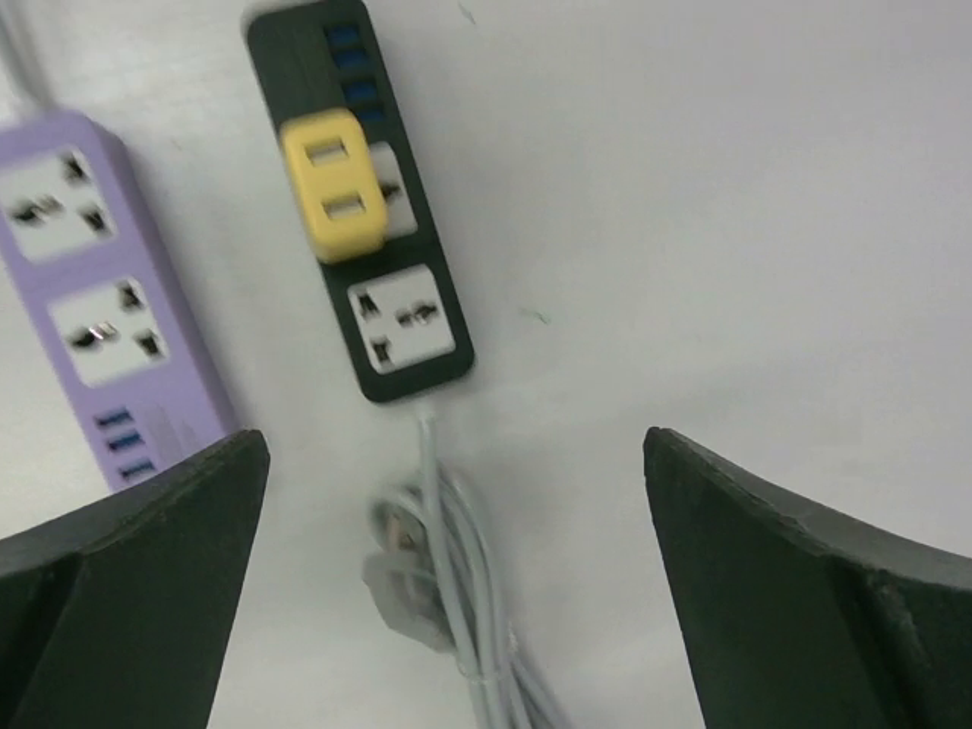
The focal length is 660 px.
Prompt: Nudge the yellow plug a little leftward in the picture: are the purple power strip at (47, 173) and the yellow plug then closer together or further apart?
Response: closer together

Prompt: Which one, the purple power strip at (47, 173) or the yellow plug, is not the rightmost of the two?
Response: the purple power strip

